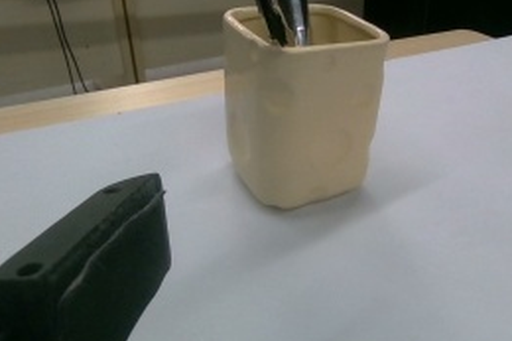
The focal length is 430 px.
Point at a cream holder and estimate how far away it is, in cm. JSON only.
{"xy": [302, 103], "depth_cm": 22.9}
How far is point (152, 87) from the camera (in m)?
0.457
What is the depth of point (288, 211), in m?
0.276
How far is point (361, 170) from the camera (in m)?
0.286
